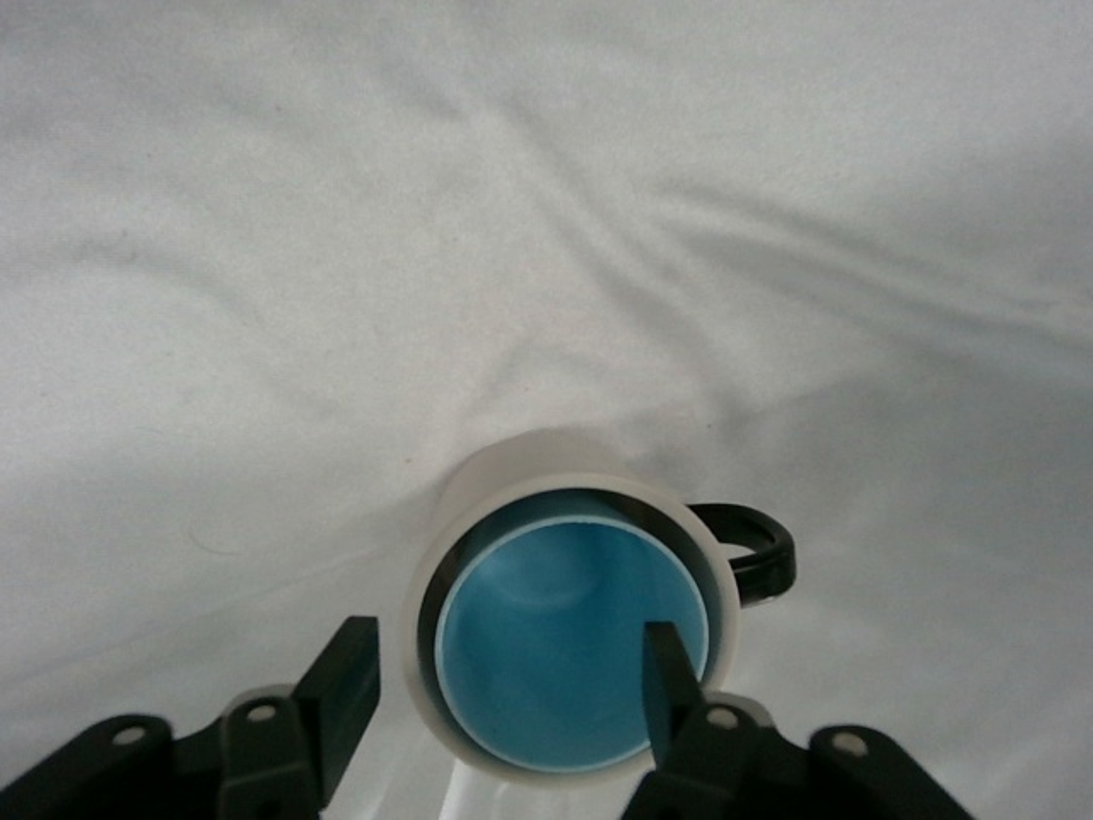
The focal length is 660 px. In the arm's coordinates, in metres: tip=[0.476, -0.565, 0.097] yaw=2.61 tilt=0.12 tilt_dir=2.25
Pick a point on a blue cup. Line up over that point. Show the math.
Blue cup: at (566, 650)
Going straight down, the gripper lands at: (497, 549)
Gap right in the picture: about 0.021 m
Gap up in the picture: about -0.028 m
Picture right, in the arm's axes = (cos(yaw), sin(yaw)) = (cos(2.61), sin(2.61)) = (-0.862, 0.507)
Picture up, in the arm's axes = (-sin(yaw), cos(yaw)) = (-0.507, -0.862)
Move = gap right * picture right + gap up * picture up = 0.021 * (-0.862, 0.507) + (-0.028) * (-0.507, -0.862) = (-0.004, 0.035) m
Target = tip + move = (0.476, -0.565) + (-0.004, 0.035) = (0.472, -0.530) m
Length of the move = sqrt((-0.004)^2 + 0.035^2) = 0.035 m
Already lined up (within 0.02 m)? 0.035 >= 0.02, so no
